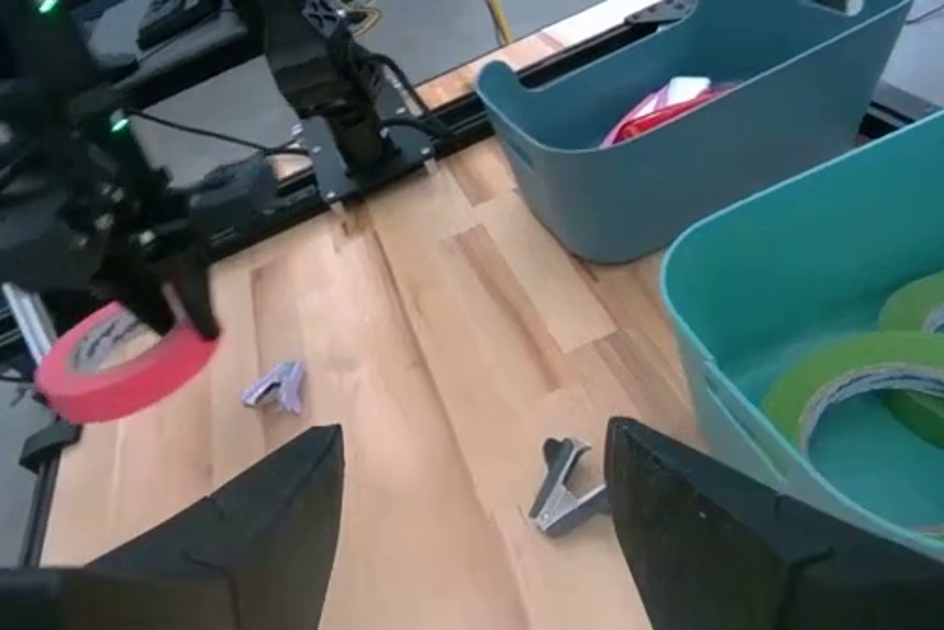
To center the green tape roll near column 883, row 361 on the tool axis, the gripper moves 8.7 in right and 2.4 in down.
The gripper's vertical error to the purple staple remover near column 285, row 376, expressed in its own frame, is 5.6 in down.
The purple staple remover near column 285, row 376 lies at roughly 19.0 in from the camera.
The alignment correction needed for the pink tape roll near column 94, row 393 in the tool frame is 8.0 in left and 3.9 in down.
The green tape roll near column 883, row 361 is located 11.5 in from the end effector's fingertips.
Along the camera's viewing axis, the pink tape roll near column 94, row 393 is 13.9 in out.
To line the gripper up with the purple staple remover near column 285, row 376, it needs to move 4.8 in left.
